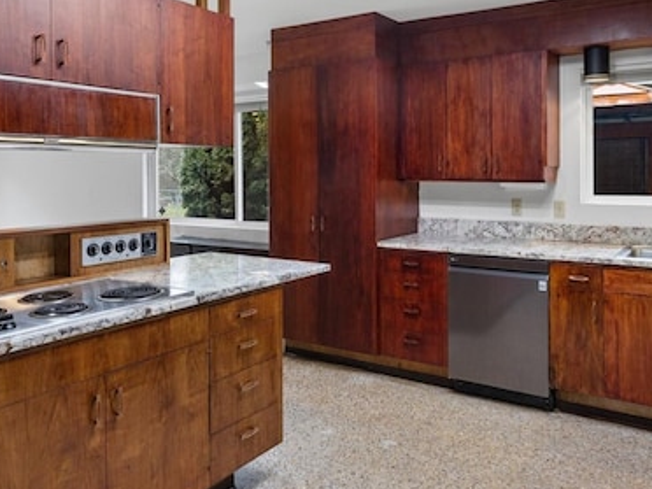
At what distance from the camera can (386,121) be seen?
13.4 feet

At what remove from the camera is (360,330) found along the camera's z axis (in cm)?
418

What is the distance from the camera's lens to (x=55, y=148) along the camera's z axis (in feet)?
7.90

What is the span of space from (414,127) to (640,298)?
1817 mm

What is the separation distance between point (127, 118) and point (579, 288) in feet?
8.13

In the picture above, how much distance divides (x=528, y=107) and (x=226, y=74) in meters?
1.90

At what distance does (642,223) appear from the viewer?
3.70 metres

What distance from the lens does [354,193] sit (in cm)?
411

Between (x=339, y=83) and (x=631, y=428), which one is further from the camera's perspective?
(x=339, y=83)

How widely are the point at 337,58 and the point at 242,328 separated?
2.32m

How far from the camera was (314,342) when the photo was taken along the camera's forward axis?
4414mm

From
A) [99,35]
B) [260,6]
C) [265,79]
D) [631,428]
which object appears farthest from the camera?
[265,79]

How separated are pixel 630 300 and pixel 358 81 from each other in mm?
2131

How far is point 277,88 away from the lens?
4404 mm

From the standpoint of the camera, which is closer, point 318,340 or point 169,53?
point 169,53

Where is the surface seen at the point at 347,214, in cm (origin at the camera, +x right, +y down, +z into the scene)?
(15, -21, 416)

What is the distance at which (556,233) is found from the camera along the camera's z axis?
4.01m

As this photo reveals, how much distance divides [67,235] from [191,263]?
2.02 ft

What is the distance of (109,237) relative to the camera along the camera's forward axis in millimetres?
2741

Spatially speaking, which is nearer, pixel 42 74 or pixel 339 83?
pixel 42 74

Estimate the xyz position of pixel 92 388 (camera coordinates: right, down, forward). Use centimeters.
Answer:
(-72, 44, 197)

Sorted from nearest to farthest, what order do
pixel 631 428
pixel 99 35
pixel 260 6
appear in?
pixel 99 35 < pixel 631 428 < pixel 260 6

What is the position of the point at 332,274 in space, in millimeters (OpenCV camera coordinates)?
(46, 200, 4269)
